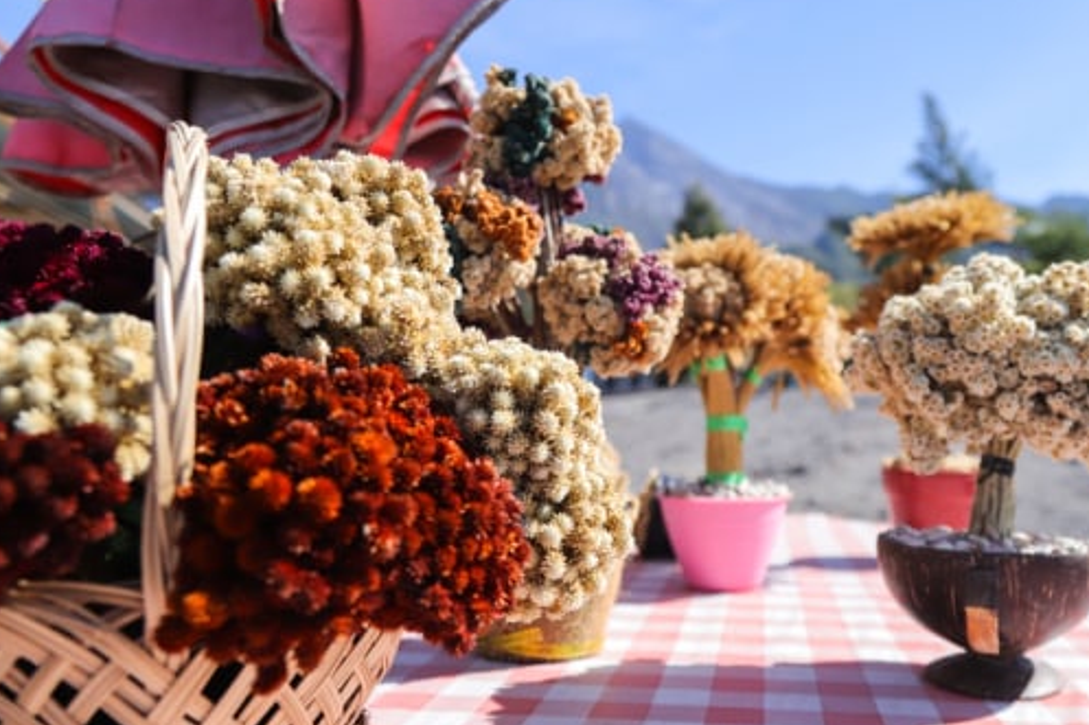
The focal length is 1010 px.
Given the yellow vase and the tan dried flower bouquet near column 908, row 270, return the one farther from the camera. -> The tan dried flower bouquet.
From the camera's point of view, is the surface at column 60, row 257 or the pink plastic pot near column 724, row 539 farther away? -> The pink plastic pot near column 724, row 539.
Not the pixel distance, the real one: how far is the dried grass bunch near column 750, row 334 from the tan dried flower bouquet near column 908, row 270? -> 8 in.
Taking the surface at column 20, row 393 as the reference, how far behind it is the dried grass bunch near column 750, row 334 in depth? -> 17 in.
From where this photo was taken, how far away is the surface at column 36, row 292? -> 15 in.
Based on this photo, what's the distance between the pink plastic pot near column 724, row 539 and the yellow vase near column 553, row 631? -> 8 in.
